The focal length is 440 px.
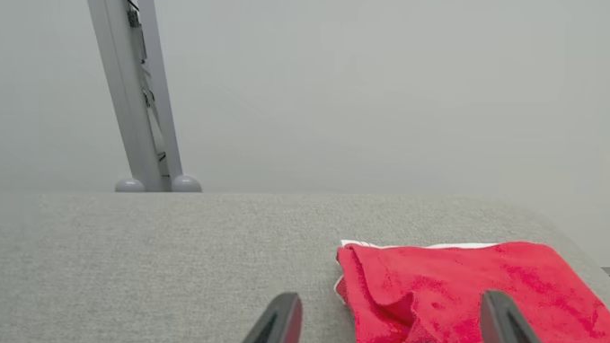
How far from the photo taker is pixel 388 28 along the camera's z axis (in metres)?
0.60

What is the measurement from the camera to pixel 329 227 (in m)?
0.33

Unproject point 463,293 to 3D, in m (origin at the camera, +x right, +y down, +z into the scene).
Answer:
(0.065, 0.050, 0.174)

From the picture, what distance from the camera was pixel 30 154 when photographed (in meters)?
0.66

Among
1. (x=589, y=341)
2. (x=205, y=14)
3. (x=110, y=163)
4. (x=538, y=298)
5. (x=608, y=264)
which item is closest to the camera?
(x=589, y=341)

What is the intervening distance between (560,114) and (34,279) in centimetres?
66.8

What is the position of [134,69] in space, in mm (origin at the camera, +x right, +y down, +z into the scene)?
(-208, -120, 628)

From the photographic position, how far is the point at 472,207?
0.39 meters

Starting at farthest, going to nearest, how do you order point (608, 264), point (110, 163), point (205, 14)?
point (608, 264) > point (110, 163) > point (205, 14)

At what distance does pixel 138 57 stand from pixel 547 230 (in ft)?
1.72

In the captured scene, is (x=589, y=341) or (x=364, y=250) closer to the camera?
(x=589, y=341)

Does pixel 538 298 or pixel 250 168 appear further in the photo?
pixel 250 168

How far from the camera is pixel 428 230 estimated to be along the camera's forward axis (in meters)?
0.33

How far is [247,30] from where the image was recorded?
61.0cm

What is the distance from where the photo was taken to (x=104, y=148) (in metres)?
0.66

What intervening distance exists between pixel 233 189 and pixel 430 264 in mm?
525

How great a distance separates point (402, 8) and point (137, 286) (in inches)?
18.90

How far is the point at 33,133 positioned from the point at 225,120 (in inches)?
9.47

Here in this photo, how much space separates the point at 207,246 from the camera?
302 millimetres

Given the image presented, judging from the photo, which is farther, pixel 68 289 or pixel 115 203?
pixel 115 203

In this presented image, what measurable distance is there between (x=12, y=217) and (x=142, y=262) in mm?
115

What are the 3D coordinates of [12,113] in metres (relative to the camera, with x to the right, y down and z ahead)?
(-0.362, -0.066, 0.640)

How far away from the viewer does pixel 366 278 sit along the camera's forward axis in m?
0.18
